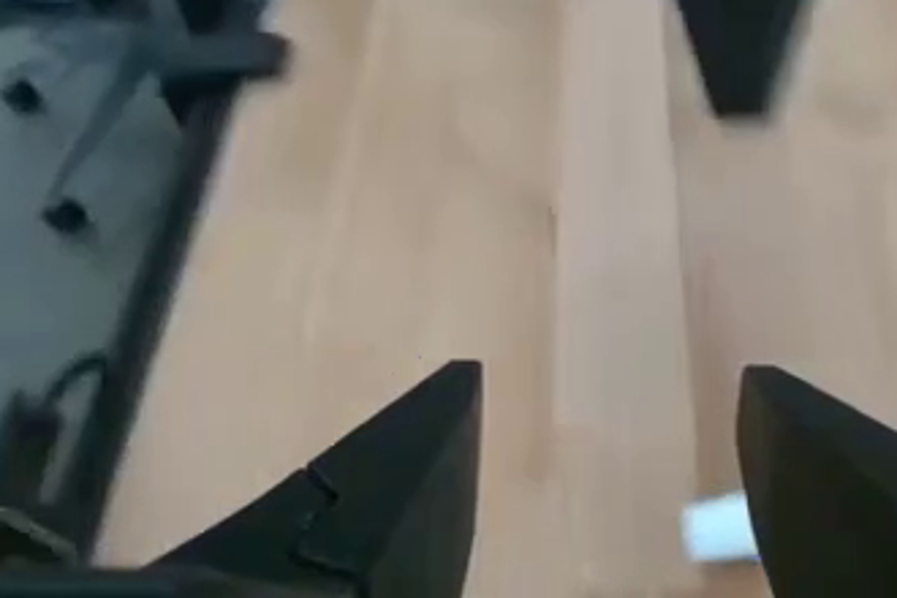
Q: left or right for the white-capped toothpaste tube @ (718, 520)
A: right
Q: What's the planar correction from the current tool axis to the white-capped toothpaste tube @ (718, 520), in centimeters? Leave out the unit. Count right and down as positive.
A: 3.9, 10.4
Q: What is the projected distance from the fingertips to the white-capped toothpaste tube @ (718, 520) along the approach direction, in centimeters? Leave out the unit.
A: 10.9
